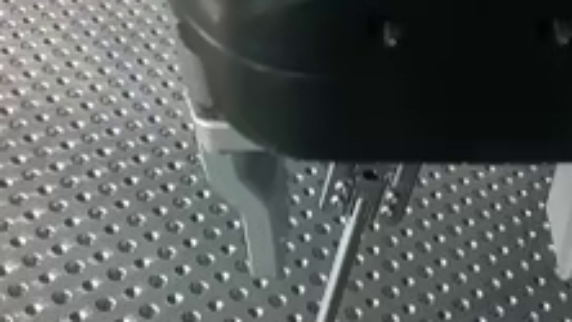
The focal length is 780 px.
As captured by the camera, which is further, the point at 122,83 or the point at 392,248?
the point at 122,83

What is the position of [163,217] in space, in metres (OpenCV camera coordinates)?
(-0.066, 0.031, 0.430)

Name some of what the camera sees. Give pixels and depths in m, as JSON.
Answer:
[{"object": "thin upright post", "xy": [331, 284], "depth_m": 0.326}]

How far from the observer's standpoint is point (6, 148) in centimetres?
45.8

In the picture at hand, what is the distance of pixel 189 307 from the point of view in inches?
15.15

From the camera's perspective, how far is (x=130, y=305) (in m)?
0.380

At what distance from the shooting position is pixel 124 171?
455 mm

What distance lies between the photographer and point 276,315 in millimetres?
389

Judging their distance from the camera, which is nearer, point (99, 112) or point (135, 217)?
point (135, 217)

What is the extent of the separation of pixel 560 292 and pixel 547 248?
0.121 feet

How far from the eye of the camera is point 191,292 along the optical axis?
39.6 cm

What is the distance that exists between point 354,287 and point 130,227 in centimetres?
12.2

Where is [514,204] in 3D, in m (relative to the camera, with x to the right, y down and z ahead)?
(0.146, 0.028, 0.492)

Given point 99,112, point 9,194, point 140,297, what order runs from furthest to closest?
point 99,112 > point 9,194 > point 140,297

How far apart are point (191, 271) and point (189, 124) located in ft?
0.406

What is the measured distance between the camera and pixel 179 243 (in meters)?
0.417

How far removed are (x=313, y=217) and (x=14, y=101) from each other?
19.1cm

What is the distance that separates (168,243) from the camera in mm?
416
